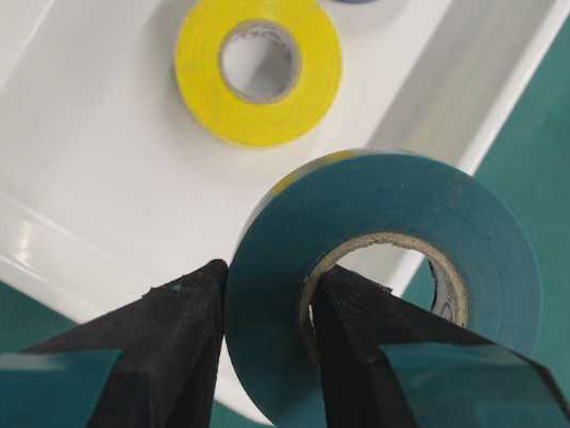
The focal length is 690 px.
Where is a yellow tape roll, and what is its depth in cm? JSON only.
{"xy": [297, 24], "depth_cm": 30.3}
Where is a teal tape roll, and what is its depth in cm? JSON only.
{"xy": [350, 195], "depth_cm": 13.8}
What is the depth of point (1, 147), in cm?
31.0
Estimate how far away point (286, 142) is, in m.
0.310
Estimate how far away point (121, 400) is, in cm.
9.0
